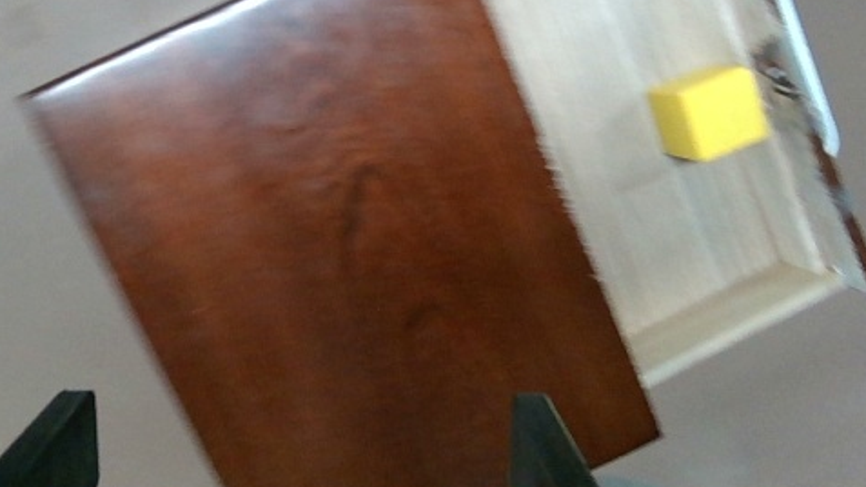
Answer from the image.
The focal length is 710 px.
Prompt: As viewed from the wrist camera, by how much is the yellow block at <708, 113> above or below the gripper's line? Give it in millimetres.
Response: Up 56 millimeters

Prompt: How much lateral travel brings the tool tip in line with the yellow block at <708, 113>? Give it in millimetres.
Response: Right 244 millimeters

Prompt: Distance the end effector must still advance to draw even with the yellow block at <708, 113>? Give it in millimetres.
Response: About 298 millimeters

